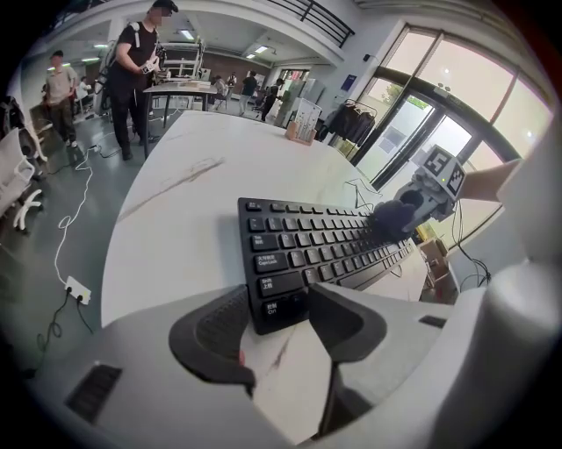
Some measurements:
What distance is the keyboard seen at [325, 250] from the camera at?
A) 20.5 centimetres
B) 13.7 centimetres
B
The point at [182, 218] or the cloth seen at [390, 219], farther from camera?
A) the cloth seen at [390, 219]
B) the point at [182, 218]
A
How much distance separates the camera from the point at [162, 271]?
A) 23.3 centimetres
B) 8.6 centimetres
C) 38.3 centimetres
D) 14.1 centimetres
B
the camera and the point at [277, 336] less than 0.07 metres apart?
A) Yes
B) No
B
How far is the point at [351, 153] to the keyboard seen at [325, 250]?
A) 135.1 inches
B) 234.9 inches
A
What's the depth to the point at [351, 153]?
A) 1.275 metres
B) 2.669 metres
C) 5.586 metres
B
